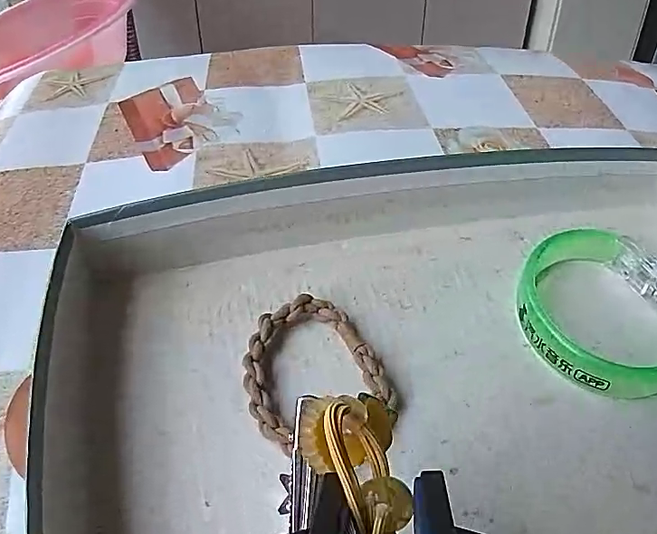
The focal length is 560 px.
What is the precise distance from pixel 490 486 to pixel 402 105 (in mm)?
228

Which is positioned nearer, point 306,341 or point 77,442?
point 77,442

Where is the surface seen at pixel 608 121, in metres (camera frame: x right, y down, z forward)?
(0.172, -0.097, 0.311)

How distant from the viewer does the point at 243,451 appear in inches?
6.51

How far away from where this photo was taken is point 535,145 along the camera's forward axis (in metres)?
0.29

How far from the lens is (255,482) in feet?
0.52

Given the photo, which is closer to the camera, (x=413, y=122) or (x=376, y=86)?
(x=413, y=122)

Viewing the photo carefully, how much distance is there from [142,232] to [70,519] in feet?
0.36

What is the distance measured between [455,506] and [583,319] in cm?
9.2

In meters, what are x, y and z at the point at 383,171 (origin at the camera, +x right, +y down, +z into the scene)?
(0.021, -0.037, 0.214)

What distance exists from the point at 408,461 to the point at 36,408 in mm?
112

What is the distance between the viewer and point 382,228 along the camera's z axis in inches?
8.98

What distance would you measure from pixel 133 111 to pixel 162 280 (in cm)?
15.2

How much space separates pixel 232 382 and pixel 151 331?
0.132 feet

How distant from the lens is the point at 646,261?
0.20 metres

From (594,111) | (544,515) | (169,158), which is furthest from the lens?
(594,111)

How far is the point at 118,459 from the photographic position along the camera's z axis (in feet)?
0.54

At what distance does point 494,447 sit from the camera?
0.16m

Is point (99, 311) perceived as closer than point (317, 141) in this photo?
Yes

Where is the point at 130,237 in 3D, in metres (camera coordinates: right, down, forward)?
(-0.076, -0.013, 0.205)

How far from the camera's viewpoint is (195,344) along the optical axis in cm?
19.5

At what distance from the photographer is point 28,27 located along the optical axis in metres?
0.92

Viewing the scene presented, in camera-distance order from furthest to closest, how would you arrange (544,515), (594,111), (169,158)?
(594,111) → (169,158) → (544,515)
